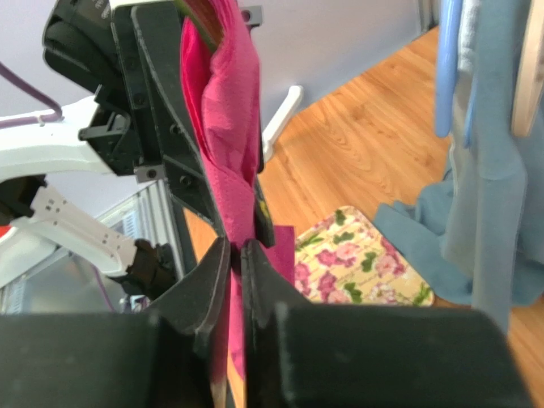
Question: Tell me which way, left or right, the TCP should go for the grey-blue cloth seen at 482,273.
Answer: Right.

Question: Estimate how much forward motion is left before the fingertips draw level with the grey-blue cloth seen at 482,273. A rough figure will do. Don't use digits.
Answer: Six centimetres.

